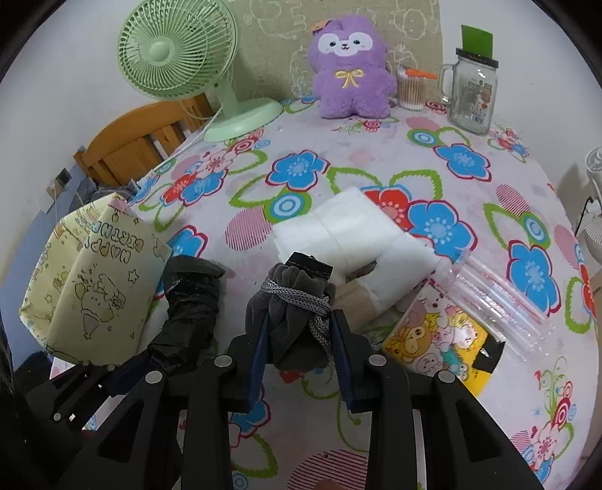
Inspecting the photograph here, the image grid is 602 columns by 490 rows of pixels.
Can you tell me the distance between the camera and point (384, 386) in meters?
0.062

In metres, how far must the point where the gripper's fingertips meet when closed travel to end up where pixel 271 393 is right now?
0.059

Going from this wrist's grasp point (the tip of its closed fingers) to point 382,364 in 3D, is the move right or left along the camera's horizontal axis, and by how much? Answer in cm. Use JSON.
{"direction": "right", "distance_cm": 2.9}

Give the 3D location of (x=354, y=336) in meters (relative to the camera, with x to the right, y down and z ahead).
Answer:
(0.024, 0.034, 0.094)

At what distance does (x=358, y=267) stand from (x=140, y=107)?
767mm

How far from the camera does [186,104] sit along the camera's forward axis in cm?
44.1

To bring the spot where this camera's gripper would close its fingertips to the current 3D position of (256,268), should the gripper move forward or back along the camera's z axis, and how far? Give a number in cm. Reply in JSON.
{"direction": "forward", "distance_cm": 6.7}

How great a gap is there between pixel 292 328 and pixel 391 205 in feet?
0.513

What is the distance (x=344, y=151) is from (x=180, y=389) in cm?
29.0

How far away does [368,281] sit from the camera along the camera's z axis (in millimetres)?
147

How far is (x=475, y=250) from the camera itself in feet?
0.517

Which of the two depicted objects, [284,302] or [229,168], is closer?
[284,302]

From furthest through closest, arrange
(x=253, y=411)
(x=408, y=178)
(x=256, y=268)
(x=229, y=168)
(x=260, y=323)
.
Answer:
(x=229, y=168)
(x=408, y=178)
(x=256, y=268)
(x=253, y=411)
(x=260, y=323)

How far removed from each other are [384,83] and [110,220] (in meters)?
0.399

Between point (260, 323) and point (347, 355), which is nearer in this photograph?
point (347, 355)

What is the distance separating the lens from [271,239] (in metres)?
0.210

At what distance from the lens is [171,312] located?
0.499 ft

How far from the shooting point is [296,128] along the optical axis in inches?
13.07

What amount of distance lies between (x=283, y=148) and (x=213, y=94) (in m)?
0.368

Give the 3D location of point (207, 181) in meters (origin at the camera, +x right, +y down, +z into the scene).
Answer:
(-0.130, -0.108, 0.297)

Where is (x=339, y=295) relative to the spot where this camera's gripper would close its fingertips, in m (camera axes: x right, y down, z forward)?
(0.025, -0.013, 0.016)

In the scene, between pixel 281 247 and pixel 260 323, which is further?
pixel 281 247

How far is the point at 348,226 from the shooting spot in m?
0.169

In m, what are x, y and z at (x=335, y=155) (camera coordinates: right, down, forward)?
(0.044, -0.128, 0.266)

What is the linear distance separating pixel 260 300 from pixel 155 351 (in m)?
0.087

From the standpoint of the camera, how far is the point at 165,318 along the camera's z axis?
18.7 centimetres

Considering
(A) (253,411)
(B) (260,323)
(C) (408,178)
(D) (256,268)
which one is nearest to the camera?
(B) (260,323)
